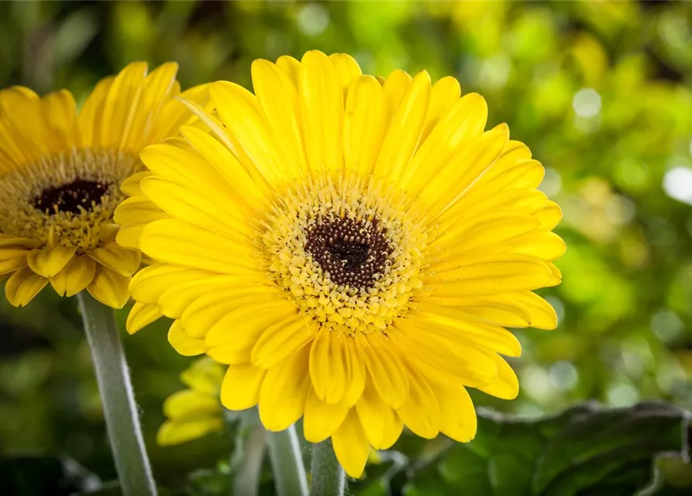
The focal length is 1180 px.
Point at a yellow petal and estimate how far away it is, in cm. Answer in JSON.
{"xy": [494, 273], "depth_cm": 24.5}
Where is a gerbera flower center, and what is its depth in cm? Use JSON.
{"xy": [346, 253], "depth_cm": 28.7}
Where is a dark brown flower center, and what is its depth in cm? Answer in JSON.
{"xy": [349, 251], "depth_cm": 28.8}
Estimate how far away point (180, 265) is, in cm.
23.6
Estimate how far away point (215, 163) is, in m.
0.247
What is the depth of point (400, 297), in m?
0.267
